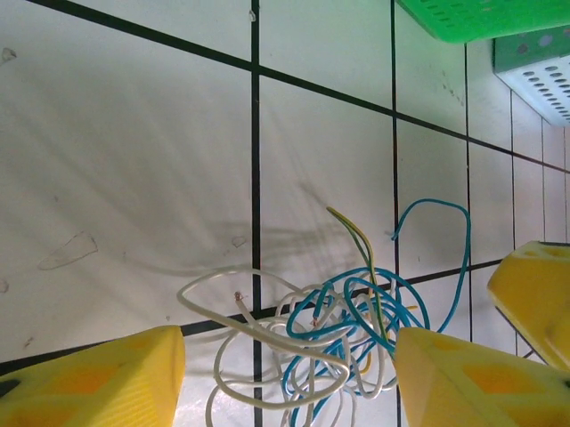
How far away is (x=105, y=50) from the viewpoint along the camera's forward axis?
107mm

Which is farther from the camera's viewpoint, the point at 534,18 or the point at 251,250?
the point at 534,18

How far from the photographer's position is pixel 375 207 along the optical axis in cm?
19.3

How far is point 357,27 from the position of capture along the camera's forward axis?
18.5cm

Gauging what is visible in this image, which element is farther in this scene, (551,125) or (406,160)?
(551,125)

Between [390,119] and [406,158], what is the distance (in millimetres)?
27

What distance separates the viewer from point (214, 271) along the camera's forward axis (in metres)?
0.130

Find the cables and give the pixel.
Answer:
[339,329]

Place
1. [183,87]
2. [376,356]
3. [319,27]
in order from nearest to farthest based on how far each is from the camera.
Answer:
[183,87] < [319,27] < [376,356]

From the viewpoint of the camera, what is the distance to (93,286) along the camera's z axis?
104 mm

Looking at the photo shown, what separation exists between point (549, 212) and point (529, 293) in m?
0.359

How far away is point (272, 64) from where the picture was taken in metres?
0.148

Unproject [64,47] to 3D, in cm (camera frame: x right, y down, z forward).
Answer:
(-6.3, -4.8, 10.0)

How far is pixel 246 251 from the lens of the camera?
13.9 centimetres

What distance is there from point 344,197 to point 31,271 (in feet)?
0.428

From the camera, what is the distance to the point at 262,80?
145 millimetres

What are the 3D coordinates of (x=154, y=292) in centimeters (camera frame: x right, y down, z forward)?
(-4.2, 2.5, 11.5)
